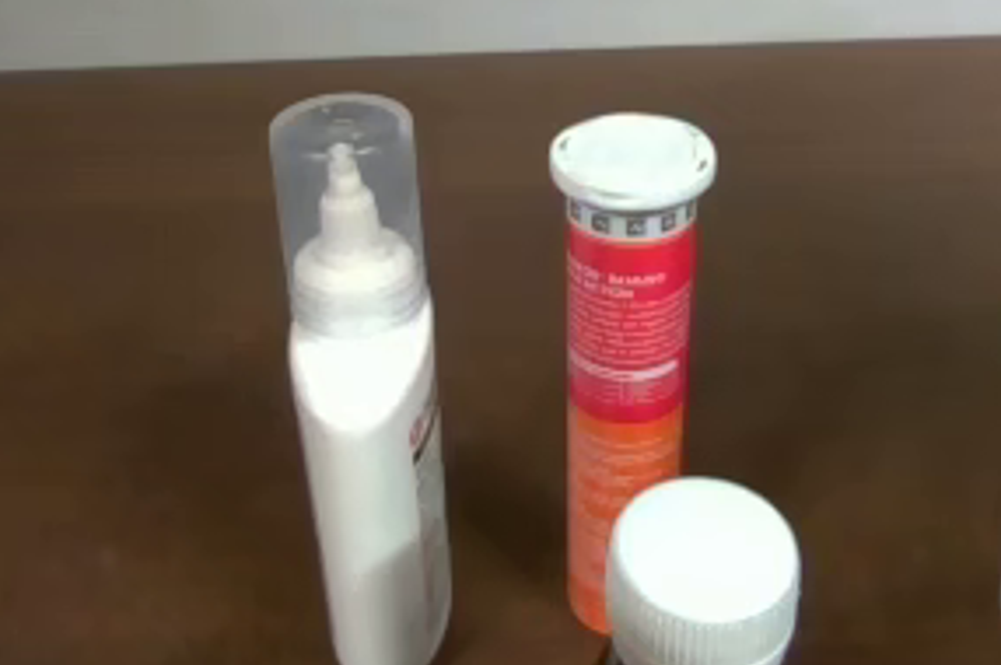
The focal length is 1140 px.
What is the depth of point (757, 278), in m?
0.437
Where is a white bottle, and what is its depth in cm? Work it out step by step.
Pixel: (362, 337)
Edge pixels: (297, 397), (433, 386)
Size in the image = √((433 - 297)² + (397 - 386)²) = 136 px
Actual size ≈ 2.9 cm
Depth = focal length · actual size / size in the image = 1140 · 2.9 / 136 = 24.3 cm
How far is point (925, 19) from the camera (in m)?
0.624
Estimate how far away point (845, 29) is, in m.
0.627
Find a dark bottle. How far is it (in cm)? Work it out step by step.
Pixel: (705, 561)
Edge pixels: (607, 651), (782, 654)
Size in the image = √((782 - 607)² + (654 - 651)²) = 175 px
Actual size ≈ 2.7 cm
Depth = focal length · actual size / size in the image = 1140 · 2.7 / 175 = 17.6 cm
